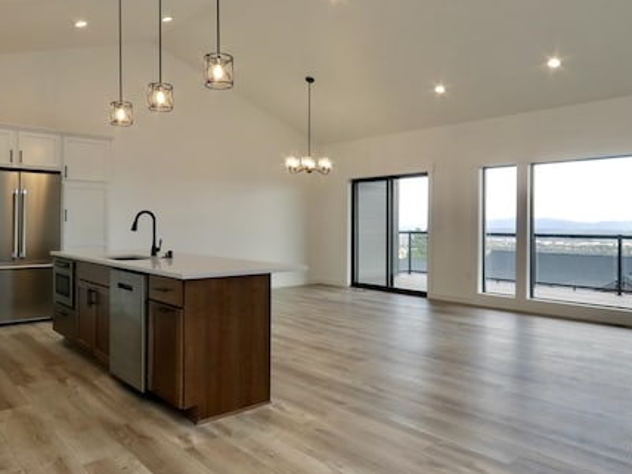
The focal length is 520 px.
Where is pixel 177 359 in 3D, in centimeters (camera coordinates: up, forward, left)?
(-71, 305, 80)

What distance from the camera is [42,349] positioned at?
4806 mm

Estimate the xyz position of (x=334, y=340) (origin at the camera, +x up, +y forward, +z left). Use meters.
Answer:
(-1.03, 5.25, -0.19)

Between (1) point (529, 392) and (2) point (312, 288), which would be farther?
(2) point (312, 288)

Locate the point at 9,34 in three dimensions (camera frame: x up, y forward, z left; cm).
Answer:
(214, 539, 323)

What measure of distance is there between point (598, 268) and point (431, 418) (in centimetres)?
484

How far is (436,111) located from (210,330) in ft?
17.6

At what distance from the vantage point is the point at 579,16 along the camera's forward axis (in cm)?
485

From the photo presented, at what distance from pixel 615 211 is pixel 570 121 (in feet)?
4.21

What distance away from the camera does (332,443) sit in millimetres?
2853

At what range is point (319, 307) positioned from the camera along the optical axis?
715 cm

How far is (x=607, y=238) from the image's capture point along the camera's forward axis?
6782 mm

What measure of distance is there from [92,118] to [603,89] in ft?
21.2

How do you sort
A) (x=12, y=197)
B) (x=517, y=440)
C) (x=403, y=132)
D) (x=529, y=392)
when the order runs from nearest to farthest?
(x=517, y=440) → (x=529, y=392) → (x=12, y=197) → (x=403, y=132)

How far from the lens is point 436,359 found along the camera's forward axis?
14.9 feet

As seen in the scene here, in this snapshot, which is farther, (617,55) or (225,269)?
(617,55)

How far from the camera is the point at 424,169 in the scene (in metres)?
8.06

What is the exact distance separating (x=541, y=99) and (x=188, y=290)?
17.4 ft

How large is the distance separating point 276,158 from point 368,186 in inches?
67.0

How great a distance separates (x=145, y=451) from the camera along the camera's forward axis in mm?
2755

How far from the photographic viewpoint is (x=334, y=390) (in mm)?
3715

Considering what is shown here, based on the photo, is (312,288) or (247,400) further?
(312,288)

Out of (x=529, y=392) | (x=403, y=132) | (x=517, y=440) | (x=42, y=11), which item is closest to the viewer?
(x=517, y=440)
